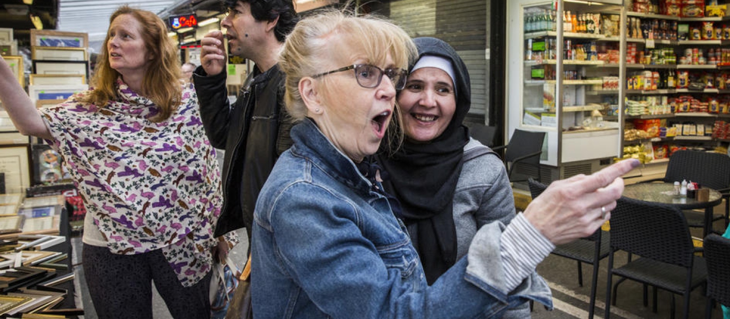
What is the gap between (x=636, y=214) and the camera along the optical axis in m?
3.19

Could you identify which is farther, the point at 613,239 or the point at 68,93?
the point at 68,93

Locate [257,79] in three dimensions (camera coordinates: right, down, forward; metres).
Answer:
(-0.39, -0.29, 1.96)

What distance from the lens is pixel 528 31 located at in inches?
269

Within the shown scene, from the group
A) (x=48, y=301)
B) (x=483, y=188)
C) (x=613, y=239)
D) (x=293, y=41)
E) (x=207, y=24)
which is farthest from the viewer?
(x=207, y=24)

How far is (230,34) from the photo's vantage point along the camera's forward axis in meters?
2.01

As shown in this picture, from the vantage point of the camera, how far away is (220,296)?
2531 mm

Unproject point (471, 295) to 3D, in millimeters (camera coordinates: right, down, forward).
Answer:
(175, 224, 897)

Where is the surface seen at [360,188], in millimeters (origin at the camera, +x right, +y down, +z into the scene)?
(-9, 59, 1106)

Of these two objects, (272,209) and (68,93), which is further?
(68,93)

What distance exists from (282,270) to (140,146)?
1.57m

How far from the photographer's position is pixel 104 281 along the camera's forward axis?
7.30 feet

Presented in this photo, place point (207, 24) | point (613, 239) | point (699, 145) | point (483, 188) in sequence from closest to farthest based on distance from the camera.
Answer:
point (483, 188) < point (613, 239) < point (699, 145) < point (207, 24)

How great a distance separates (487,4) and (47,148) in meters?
5.30

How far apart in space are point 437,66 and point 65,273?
208 cm

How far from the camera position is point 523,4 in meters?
6.78

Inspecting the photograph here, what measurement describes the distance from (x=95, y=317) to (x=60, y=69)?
3.38m

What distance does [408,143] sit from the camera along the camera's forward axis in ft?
5.66

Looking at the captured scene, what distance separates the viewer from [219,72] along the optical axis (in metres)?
2.09

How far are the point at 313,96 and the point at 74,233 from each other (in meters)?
5.09

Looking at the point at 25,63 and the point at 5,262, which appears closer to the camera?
the point at 5,262

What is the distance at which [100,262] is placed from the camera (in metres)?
2.24

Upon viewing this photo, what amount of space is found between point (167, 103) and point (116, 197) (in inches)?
18.1
